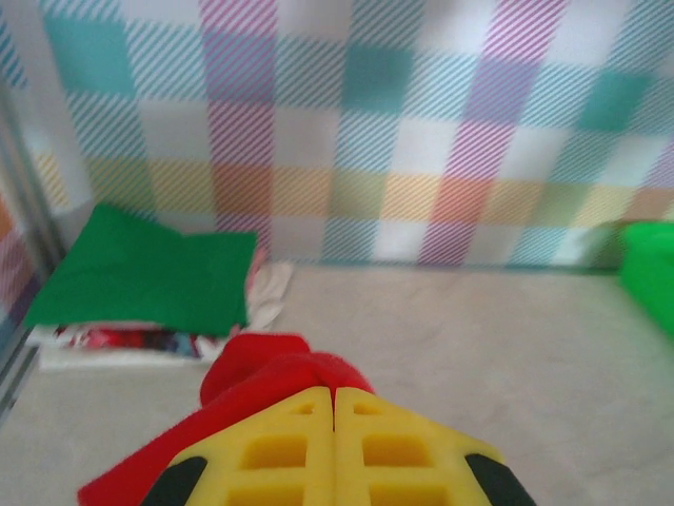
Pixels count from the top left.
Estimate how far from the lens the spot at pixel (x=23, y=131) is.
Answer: It's about 53.4cm away.
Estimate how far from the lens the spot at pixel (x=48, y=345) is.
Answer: It's about 49.2cm away.
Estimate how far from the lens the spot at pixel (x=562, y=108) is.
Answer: It's about 58.7cm away.
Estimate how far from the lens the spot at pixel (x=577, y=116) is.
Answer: It's about 59.7cm away.
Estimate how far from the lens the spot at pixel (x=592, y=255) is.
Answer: It's about 78.0cm away.
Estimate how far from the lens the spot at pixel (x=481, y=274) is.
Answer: It's about 72.3cm away.
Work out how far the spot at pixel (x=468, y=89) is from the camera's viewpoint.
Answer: Depth: 55.6cm.
